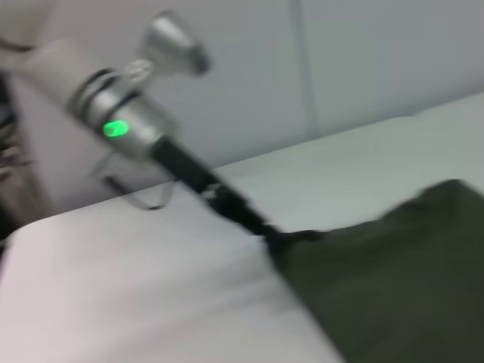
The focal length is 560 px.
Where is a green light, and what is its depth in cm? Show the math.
Pixel: (117, 127)
Endpoints: (103, 128), (129, 128)
Size in pixels = 129 − 103 = 26 px
Physical size ≈ 2.3 cm
Depth = focal length × physical size ÷ size in pixels = 560 × 2.3 ÷ 26 = 49.5 cm
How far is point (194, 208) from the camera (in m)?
0.72
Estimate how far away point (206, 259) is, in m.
0.59
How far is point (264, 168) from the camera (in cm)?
80.0
